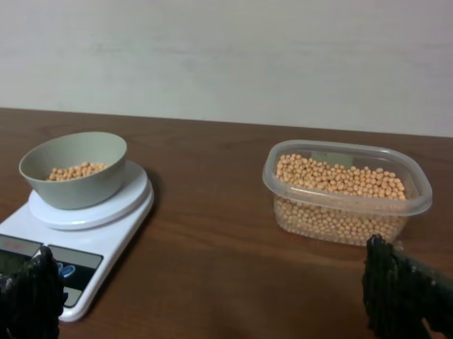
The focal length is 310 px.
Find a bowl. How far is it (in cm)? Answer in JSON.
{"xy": [76, 149], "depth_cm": 40.5}
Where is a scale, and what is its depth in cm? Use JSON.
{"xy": [87, 234], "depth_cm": 32.7}
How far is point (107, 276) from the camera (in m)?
0.303
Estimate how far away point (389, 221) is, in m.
0.291
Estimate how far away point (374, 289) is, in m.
0.083
